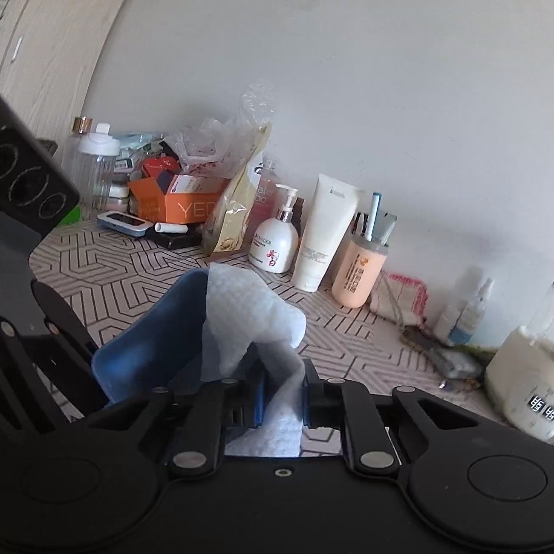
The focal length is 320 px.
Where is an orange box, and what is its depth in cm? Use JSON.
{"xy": [168, 199], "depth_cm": 49.3}
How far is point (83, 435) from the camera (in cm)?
5.7
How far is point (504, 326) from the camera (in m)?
0.481
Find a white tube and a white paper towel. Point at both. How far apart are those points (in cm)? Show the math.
White tube: pixel (336, 199), depth ~ 46.0 cm
White paper towel: pixel (246, 312), depth ~ 12.4 cm
Offset across the image ~ 18.1 cm
Depth offset = 46.0 - 12.4 = 33.6 cm
Distance = sqrt(offset across the image**2 + depth offset**2) = sqrt(18.1**2 + 33.6**2) = 38.2 cm
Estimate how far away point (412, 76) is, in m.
0.447
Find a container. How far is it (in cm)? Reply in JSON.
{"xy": [96, 148], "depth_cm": 43.5}
